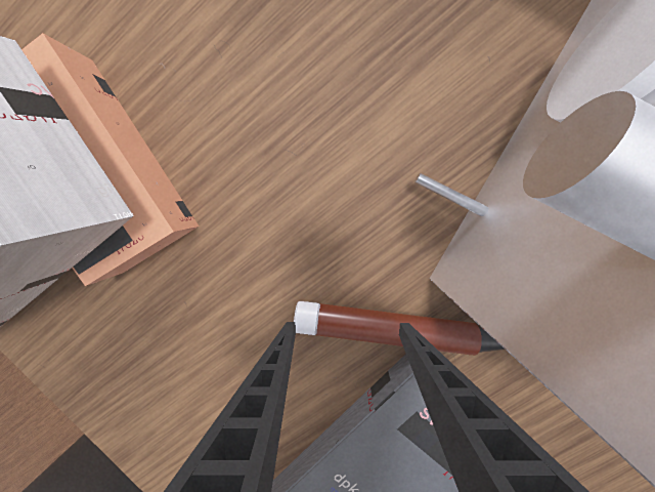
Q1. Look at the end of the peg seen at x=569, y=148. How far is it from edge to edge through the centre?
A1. 0.8 inches

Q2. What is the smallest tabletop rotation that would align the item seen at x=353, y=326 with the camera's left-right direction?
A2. 6°

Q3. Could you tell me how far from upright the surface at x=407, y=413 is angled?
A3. 90°

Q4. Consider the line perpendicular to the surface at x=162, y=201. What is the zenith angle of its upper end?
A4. 90°

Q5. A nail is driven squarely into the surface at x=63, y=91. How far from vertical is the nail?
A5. 0°

